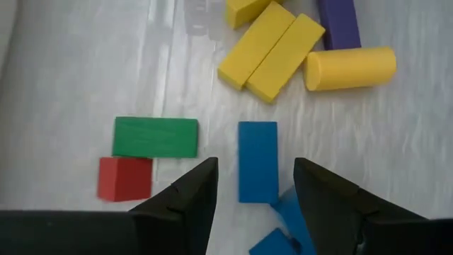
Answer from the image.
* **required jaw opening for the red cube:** 0.038 m.
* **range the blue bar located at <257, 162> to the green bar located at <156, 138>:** 0.076 m.
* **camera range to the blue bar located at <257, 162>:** 0.169 m.
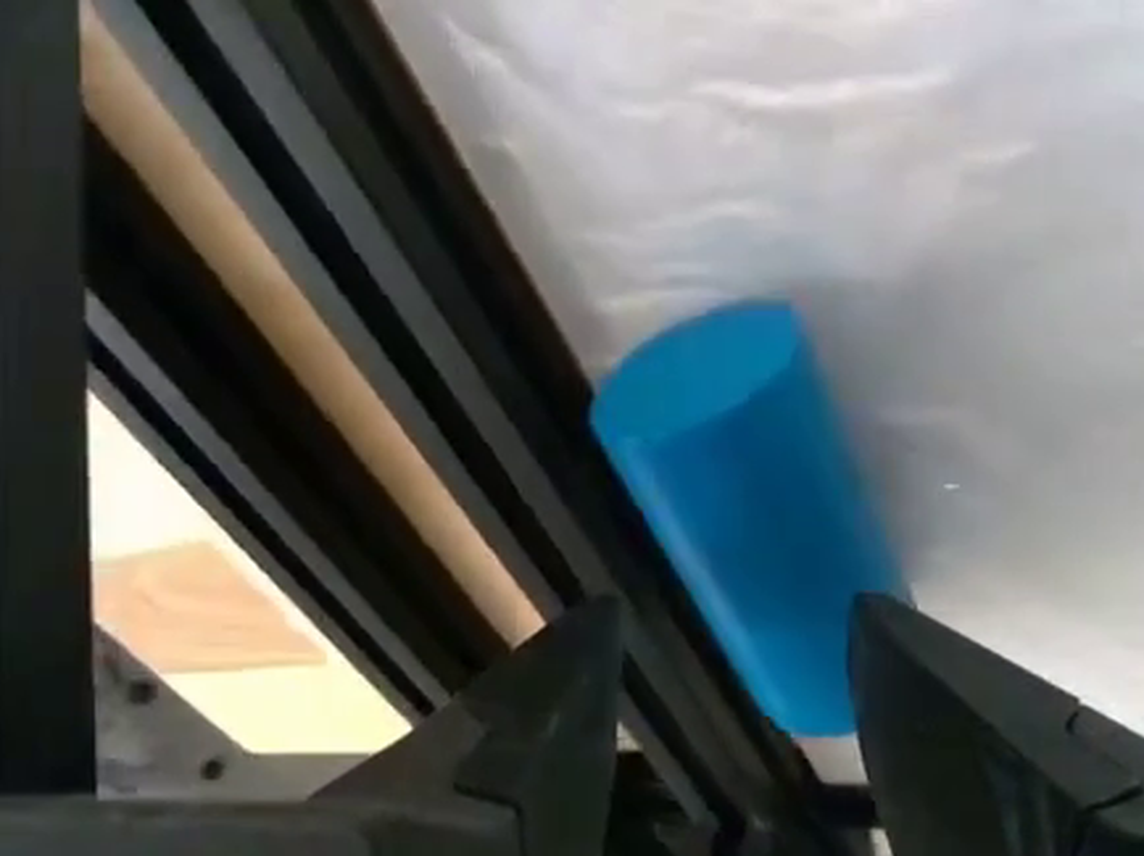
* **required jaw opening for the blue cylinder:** 0.027 m.
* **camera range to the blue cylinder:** 0.101 m.
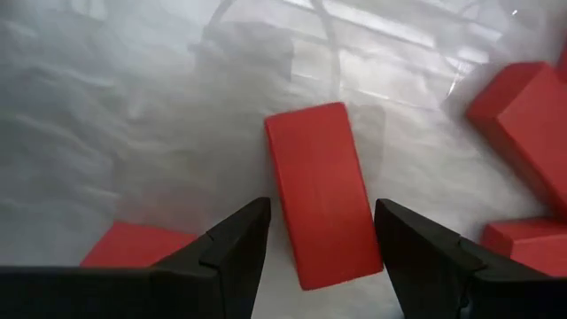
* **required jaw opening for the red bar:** 0.029 m.
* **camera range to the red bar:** 0.094 m.
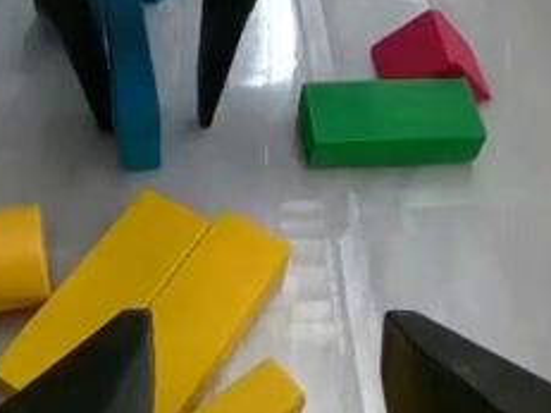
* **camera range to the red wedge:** 0.288 m.
